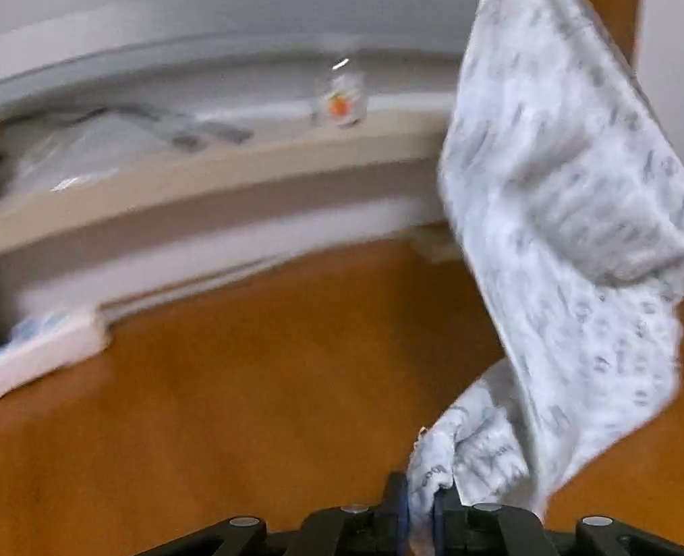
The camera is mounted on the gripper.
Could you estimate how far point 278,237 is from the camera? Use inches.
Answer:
approximately 18.8 inches
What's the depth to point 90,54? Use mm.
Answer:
approximately 384 millimetres
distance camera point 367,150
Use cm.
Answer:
approximately 43.4 centimetres
